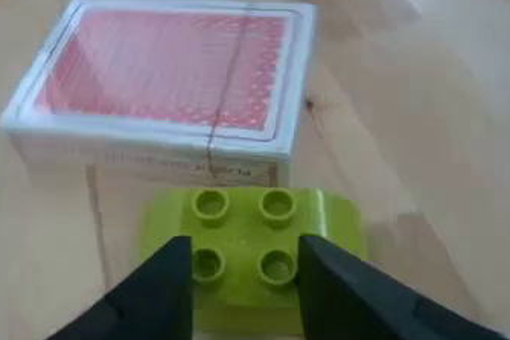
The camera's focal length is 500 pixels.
Which side edge, right or left, would the pink-backed card pack @ (165, 87) leave the frame through if it took the shortest horizontal path out? left
If you convert top-origin pixel y to y-up coordinates using y' = height - y, which has the larger y', the lime-green four-stud brick @ (247, 253) or the pink-backed card pack @ (165, 87)? the pink-backed card pack
Which side of the pink-backed card pack @ (165, 87) would I tap, left or right as seen in the image, to move it closer to the lime-green four-stud brick @ (247, 253)? left
